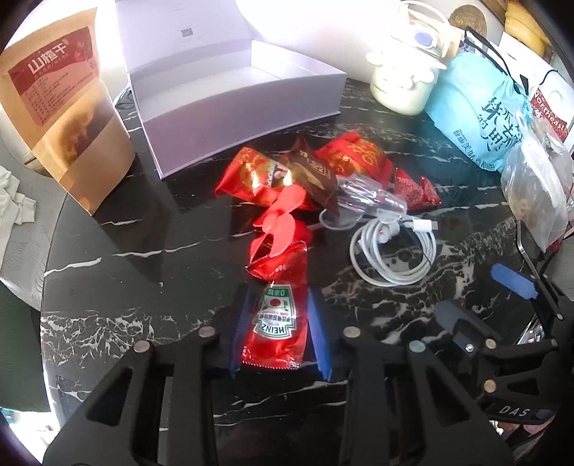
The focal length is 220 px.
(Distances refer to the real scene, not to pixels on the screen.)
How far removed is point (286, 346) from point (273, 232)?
0.208 feet

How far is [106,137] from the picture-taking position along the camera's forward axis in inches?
5.31

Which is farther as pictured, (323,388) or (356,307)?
(356,307)

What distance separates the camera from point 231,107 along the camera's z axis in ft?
0.530

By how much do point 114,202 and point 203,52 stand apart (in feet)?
0.929

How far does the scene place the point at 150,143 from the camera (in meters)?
0.140

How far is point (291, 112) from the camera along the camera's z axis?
0.670 feet

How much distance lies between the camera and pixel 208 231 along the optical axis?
0.490 ft

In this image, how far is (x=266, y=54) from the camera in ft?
0.914

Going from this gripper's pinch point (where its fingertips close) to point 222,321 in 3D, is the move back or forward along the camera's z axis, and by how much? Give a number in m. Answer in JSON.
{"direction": "back", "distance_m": 0.044}

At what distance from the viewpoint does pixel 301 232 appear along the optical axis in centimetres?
11.9

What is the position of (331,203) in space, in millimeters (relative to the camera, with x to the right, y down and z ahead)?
(33, -17, 137)

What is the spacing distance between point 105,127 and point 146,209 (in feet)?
0.293

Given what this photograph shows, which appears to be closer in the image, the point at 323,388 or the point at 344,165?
the point at 323,388

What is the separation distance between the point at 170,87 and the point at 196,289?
331 mm

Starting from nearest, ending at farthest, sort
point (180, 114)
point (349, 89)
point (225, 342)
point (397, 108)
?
point (225, 342), point (180, 114), point (397, 108), point (349, 89)

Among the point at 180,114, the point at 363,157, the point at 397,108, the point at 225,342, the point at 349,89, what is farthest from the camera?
the point at 349,89

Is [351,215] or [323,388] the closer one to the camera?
[323,388]

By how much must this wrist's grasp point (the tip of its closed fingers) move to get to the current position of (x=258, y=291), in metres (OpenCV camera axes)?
(-0.013, 0.003, 0.000)

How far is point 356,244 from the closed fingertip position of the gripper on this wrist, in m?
0.062

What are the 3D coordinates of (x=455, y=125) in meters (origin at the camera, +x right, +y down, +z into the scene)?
(0.277, -0.164, 0.234)

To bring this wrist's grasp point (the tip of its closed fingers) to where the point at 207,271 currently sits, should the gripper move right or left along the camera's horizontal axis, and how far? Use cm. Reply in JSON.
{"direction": "left", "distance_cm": 4.6}

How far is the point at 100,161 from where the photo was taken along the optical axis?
0.138 metres

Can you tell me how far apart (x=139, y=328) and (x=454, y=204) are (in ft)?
1.001

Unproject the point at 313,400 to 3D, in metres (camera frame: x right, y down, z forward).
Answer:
(0.019, 0.098, 0.097)

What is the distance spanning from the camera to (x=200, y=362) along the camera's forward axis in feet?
0.196

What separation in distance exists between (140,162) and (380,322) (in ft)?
0.822
